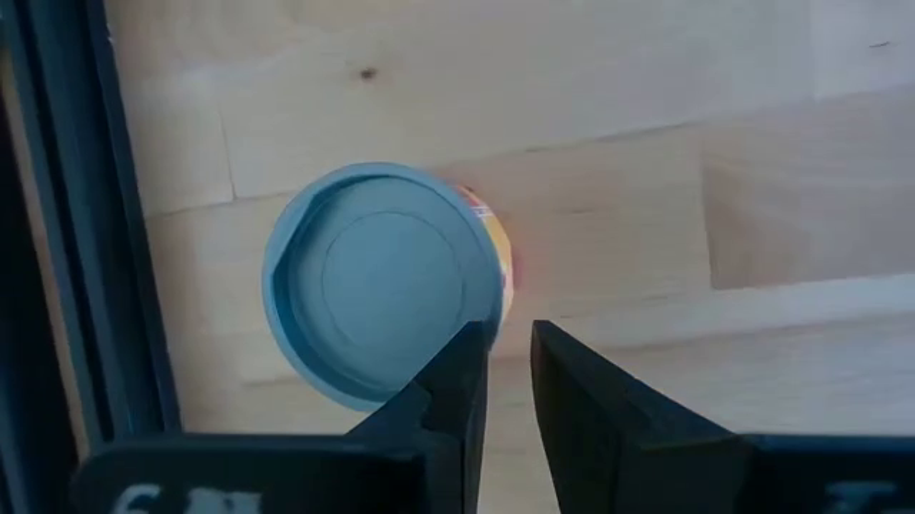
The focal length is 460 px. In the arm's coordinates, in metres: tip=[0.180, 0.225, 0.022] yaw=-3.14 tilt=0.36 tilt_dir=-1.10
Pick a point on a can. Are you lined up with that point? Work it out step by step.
Can: pixel (389, 270)
Spot straight below the gripper: (513, 319)
Gap right in the picture ≈ -0.030 m
Gap up in the picture ≈ 0.017 m
Picture right, in the arm's axes = (cos(yaw), sin(yaw)) = (cos(-3.14), sin(-3.14)) = (-1.000, -0.002)
Picture up, in the arm's axes = (-sin(yaw), cos(yaw)) = (0.002, -1.000)
Move = gap right × picture right + gap up × picture up = -0.030 × (-1.000, -0.002) + 0.017 × (0.002, -1.000) = (0.030, -0.017) m
Target = tip + move = (0.180, 0.225) + (0.030, -0.017) = (0.210, 0.208) m
Length of the move = √(0.030² + (-0.017)²) = 0.034 m
Lined up (within 0.02 m)? 0.034 ≥ 0.02, so no
